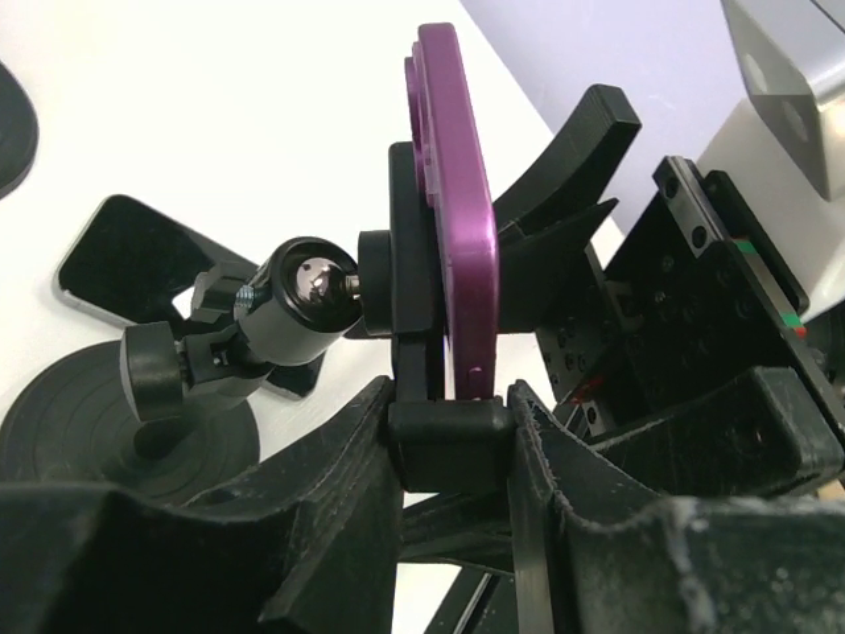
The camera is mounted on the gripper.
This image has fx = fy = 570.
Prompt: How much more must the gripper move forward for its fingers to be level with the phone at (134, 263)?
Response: 13.3 centimeters or so.

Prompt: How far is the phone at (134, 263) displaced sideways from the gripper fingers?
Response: 17.9 centimeters left, approximately.

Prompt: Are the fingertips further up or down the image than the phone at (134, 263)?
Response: The fingertips are further down in the image.

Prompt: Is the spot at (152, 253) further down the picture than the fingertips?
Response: No.

